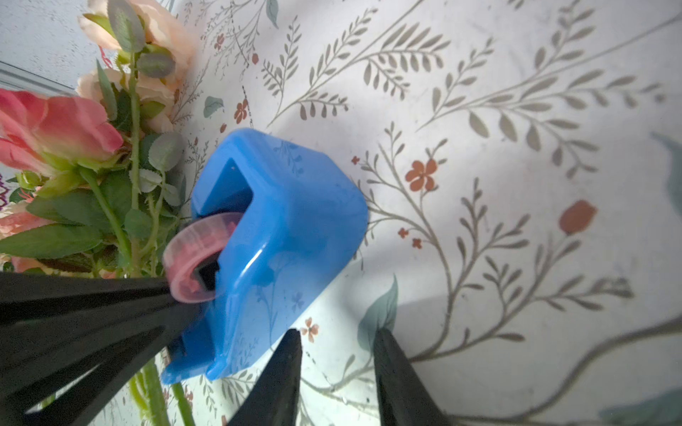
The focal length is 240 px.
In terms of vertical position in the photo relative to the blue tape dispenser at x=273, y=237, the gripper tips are further down.
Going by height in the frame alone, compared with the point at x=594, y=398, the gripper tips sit higher.
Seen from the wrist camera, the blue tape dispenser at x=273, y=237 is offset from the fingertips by 2.1 centimeters left.
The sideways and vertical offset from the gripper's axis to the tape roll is 5.0 centimeters left and 4.0 centimeters up.
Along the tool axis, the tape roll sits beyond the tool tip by 0.8 centimeters.
